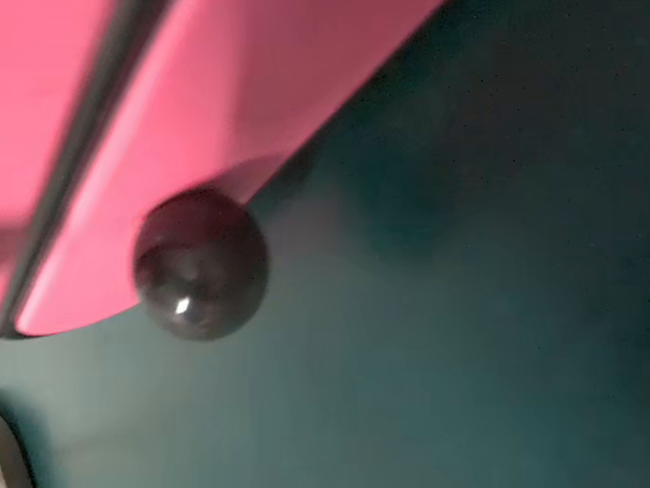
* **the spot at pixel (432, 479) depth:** 14.4 centimeters
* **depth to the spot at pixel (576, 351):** 11.6 centimeters
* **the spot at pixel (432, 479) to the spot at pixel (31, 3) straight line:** 12.0 centimeters
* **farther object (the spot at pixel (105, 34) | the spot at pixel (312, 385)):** The spot at pixel (312, 385)
